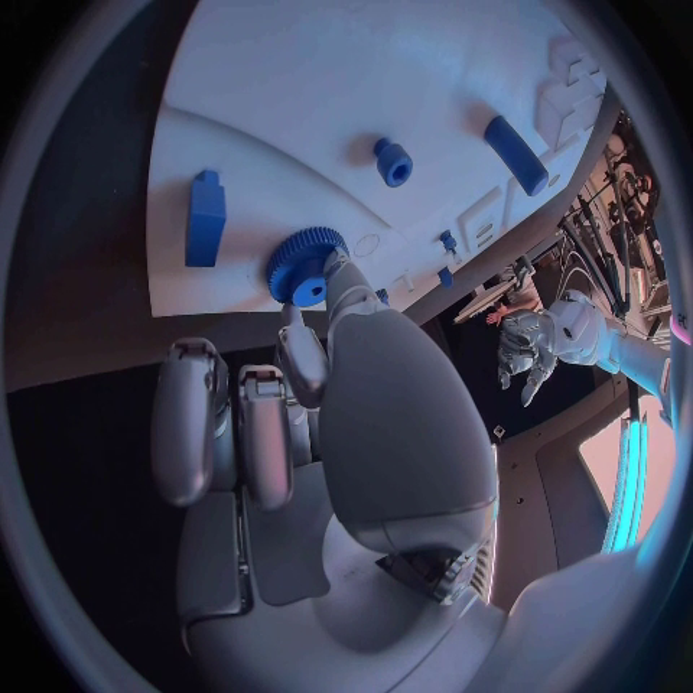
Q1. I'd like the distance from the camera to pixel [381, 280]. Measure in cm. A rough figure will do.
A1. 22 cm.

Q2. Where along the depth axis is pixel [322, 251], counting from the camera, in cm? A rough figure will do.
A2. 12 cm.

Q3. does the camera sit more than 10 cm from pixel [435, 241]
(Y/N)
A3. Y.

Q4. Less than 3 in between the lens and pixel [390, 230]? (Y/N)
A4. N.

